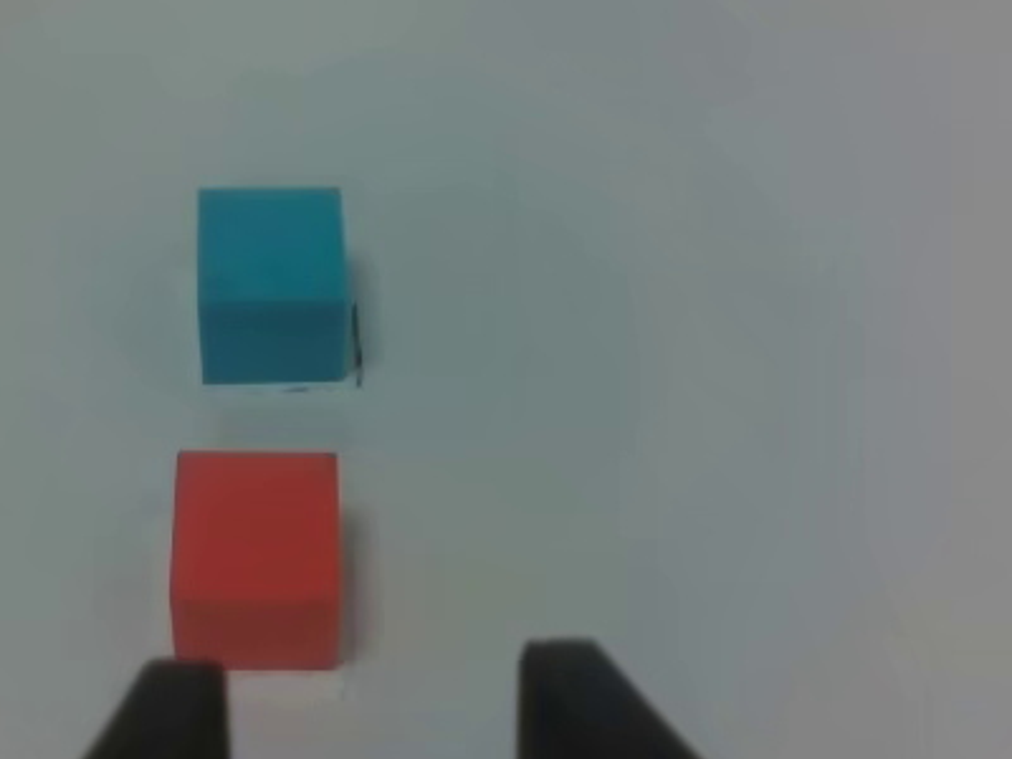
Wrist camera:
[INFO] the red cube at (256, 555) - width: 4 centimetres
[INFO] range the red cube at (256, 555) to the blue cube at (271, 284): 8 centimetres
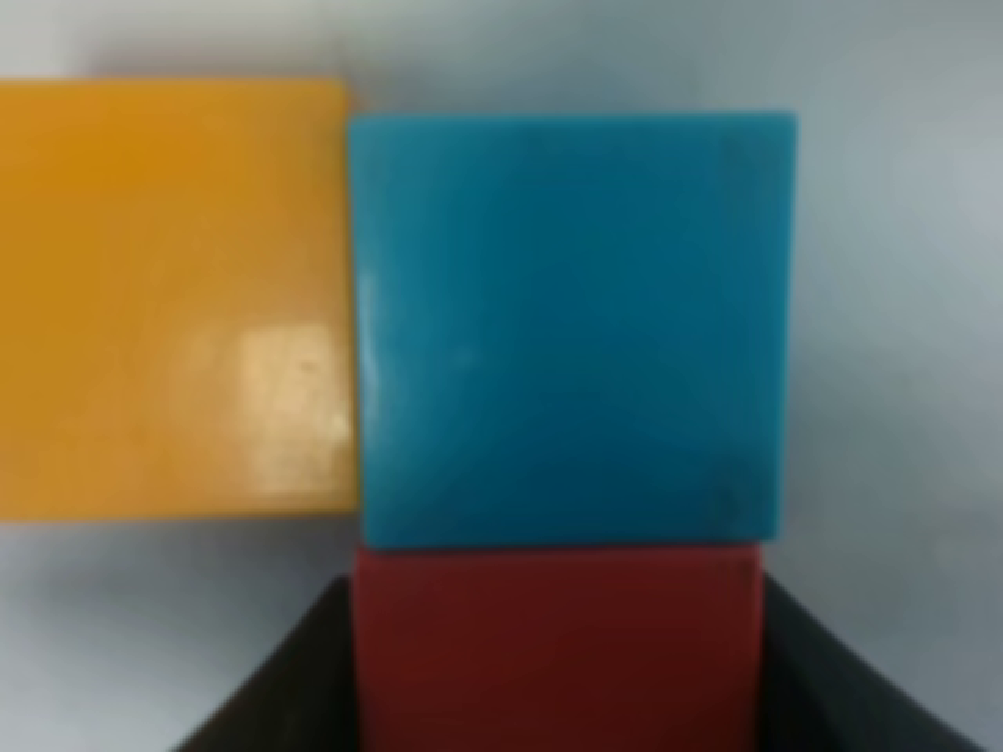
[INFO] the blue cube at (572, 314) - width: 4 centimetres
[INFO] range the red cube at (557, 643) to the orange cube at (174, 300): 5 centimetres
